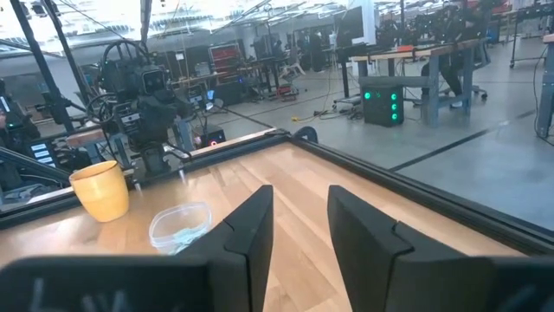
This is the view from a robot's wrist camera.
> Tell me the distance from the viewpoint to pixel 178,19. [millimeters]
4635 millimeters
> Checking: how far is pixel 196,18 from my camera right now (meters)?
4.700 meters
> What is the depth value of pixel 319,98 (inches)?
194.9 inches
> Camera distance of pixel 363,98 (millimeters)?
3800 millimeters
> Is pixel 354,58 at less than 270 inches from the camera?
yes
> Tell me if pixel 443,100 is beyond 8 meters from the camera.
no
